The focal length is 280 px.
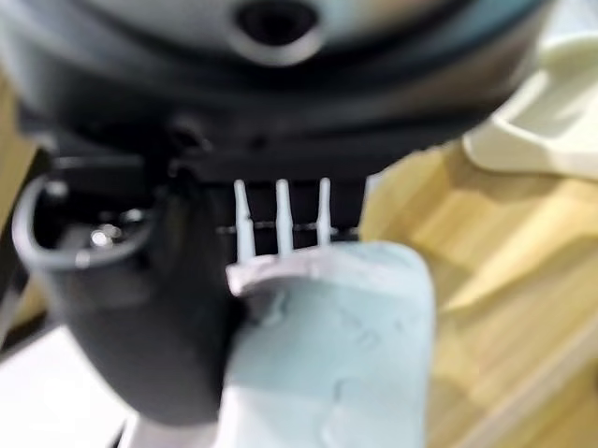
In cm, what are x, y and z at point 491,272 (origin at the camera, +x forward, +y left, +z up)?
(20.5, -13.9, -3.5)

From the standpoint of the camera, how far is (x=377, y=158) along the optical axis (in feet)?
0.209

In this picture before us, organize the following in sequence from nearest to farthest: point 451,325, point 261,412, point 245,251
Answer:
point 261,412, point 245,251, point 451,325

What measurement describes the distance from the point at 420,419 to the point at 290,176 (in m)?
0.071

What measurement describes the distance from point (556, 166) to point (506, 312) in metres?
0.103

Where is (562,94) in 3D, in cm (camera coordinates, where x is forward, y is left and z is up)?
(20.7, -19.1, 9.4)

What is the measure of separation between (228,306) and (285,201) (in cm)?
6.4

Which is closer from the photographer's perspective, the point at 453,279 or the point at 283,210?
the point at 283,210

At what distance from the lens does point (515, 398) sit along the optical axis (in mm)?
152

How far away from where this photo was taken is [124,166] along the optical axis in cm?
5.2

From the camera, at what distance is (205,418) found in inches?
3.10

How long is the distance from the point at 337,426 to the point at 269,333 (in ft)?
0.088

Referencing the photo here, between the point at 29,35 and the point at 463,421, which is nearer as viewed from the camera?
the point at 29,35

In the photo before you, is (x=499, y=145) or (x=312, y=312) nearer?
(x=312, y=312)

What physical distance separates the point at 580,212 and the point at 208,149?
225 millimetres

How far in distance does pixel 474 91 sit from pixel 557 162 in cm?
19.6

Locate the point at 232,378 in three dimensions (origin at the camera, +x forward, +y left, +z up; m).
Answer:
(0.070, 0.017, -0.039)

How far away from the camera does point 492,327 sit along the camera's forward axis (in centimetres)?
18.4

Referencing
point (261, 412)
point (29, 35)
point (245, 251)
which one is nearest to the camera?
point (29, 35)

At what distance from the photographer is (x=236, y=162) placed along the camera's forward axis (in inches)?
2.43

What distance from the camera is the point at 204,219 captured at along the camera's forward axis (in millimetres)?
64

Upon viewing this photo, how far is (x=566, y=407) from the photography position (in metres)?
0.147

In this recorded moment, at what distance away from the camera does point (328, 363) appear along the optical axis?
0.072 meters
